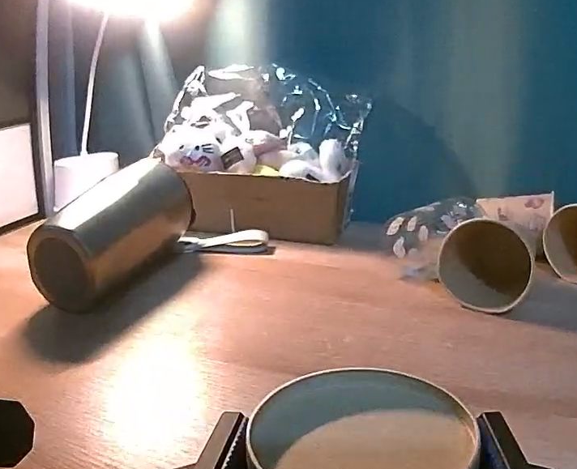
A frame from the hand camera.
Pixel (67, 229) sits 0.328 m from the camera.
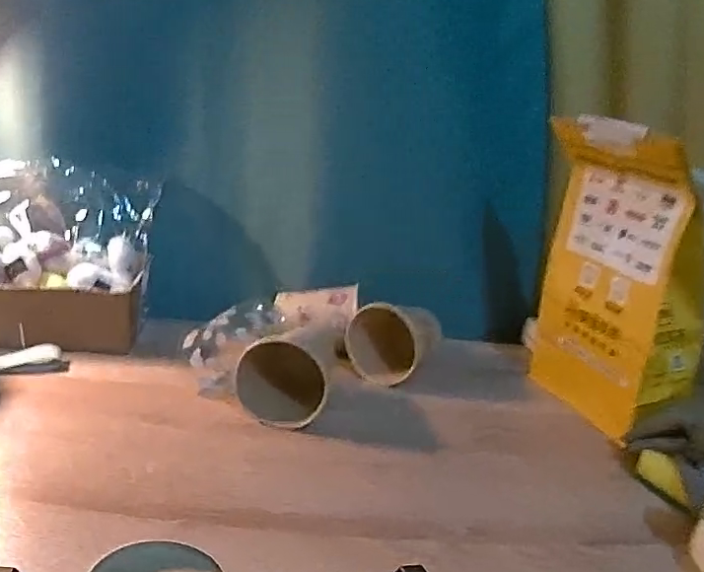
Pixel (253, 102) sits 0.603 m from the camera.
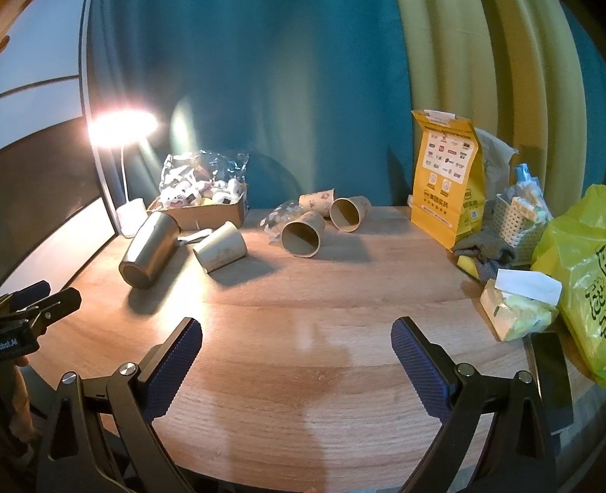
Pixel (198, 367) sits 0.251 m from the camera.
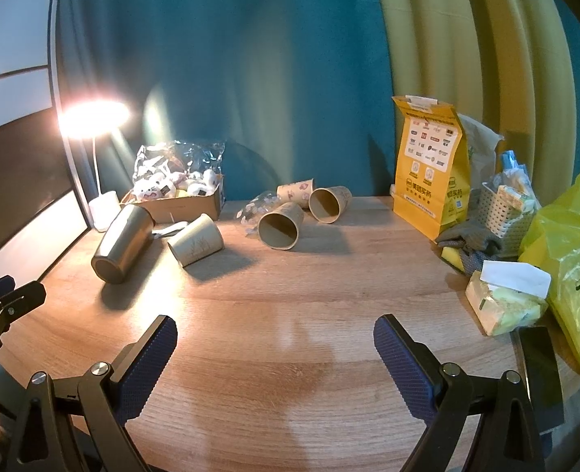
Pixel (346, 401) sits 0.209 m from the camera.
